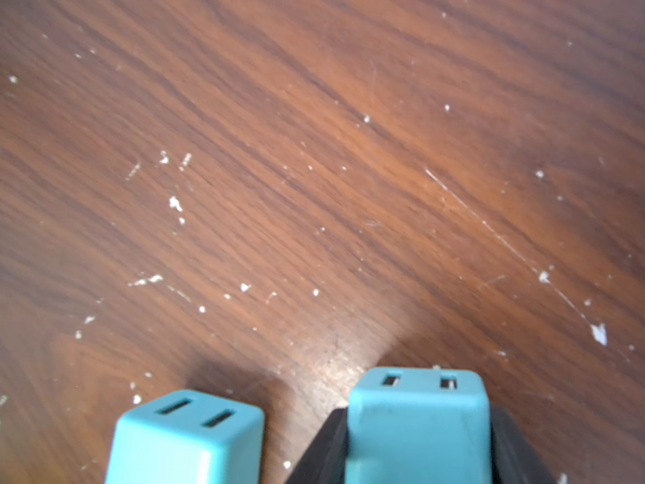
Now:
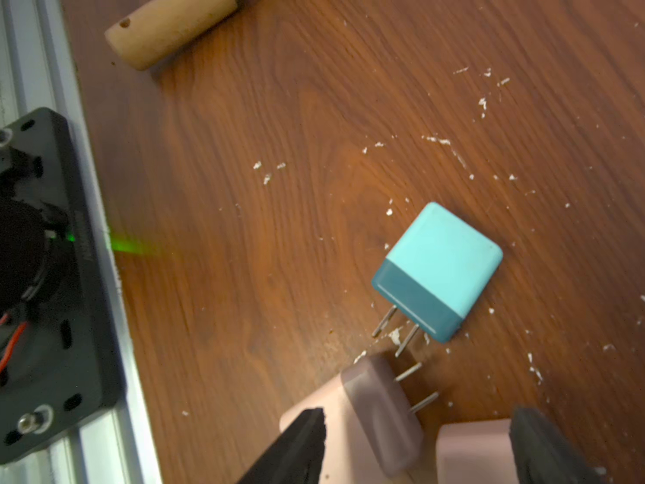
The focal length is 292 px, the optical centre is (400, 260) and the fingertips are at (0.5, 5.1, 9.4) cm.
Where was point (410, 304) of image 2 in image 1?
out of view
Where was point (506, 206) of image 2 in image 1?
[253, 328]
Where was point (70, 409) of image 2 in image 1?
out of view
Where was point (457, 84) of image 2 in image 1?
[137, 192]
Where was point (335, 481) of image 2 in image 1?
out of view
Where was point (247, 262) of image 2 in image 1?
out of view
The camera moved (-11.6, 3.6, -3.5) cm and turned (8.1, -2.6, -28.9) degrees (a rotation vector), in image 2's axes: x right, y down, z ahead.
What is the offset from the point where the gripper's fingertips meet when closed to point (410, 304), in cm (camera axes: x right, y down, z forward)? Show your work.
Same point in image 1: out of view, so can't triangulate
Depth ≈ 11.8 cm
Right of the camera = (x - centre x) * depth / focal length = (410 - 400) * 11.8 / 292 = 0.4 cm
Down from the camera = (y - centre y) * depth / focal length = (304 - 260) * 11.8 / 292 = 1.8 cm
Offset = (right, down, depth) - fingertips = (0.4, 1.8, 11.8) - (0.5, 5.1, 9.4) = (-0.1, -3.3, 2.4) cm
Would the fingertips close on that exact spot? no
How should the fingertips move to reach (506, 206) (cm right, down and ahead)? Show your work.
Same point in image 1: (253, 328)
Lens distortion: small
Without the rotation = (253, 328) rotated by (-8.1, 2.6, 28.9) degrees = (241, 291)
Disparity in x = 241 - 506 = -265 px
Pixels from centre = 241 - 400 = -159 px
Depth = (focal length * move right - pixels from centre * move ahead) / disparity = (292 * (-11.6) - (-159) * (-3.5)) / (-265) = (-3387.2 - 556.5) / (-265) = -3943.7 / (-265) = 14.9 cm
Right of the camera ≈ 5.4 cm
Down from the camera ≈ -2.6 cm
Offset = (right, down, depth) - fingertips = (5.4, -2.6, 14.9) - (0.5, 5.1, 9.4) = (4.9, -7.7, 5.5) cm
Would the fingertips close on that exact spot? no
